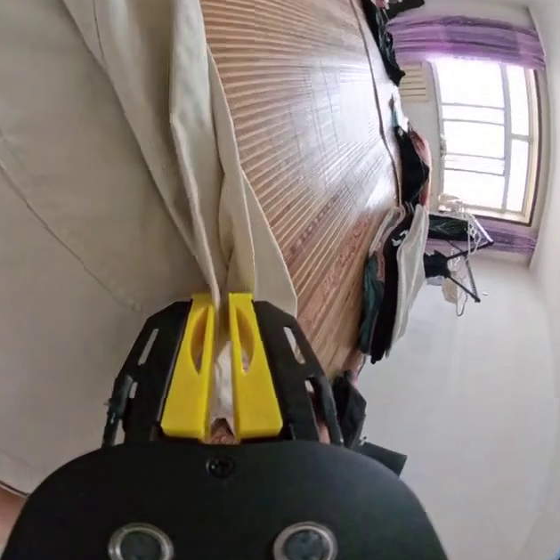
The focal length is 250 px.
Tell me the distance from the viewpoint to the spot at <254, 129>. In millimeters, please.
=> 268 millimeters
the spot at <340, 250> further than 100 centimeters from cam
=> No
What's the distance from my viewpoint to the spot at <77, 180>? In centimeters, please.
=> 12.1 centimeters
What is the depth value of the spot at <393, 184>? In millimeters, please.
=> 949 millimeters
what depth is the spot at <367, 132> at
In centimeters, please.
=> 67.7 centimeters
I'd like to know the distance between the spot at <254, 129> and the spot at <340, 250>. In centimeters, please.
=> 31.3 centimeters
